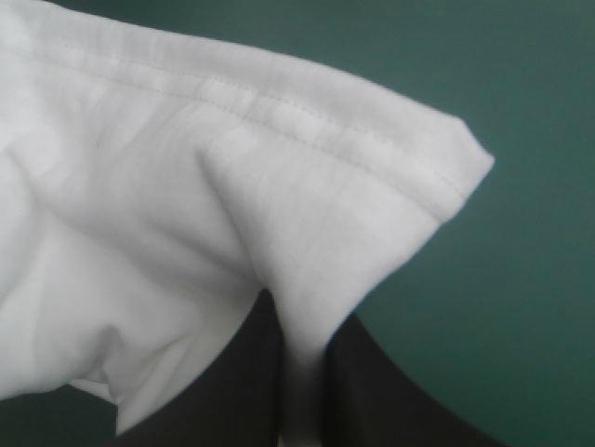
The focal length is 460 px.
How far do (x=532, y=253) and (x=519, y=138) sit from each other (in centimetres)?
5.5

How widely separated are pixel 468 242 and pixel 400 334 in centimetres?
5.4

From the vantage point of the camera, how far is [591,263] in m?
0.220

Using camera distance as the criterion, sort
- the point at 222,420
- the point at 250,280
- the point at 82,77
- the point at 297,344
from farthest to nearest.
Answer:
the point at 82,77, the point at 250,280, the point at 297,344, the point at 222,420

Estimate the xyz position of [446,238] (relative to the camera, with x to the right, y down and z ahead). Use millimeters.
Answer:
(71, 17, 218)

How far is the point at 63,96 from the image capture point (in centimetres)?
19.3

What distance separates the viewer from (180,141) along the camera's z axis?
15.8 centimetres

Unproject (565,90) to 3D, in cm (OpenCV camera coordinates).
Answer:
(12.7, -5.2, 21.9)

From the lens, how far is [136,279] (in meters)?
0.172

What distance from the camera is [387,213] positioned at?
124 millimetres

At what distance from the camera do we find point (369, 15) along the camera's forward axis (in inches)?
8.55

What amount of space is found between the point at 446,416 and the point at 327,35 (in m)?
0.186

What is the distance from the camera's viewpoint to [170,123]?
0.164 m

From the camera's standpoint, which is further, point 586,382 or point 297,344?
point 586,382

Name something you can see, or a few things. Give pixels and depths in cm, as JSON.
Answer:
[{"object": "stitched hem", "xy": [307, 122], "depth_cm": 14.1}]

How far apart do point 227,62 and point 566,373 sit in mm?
209

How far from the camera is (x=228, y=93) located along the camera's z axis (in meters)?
0.156
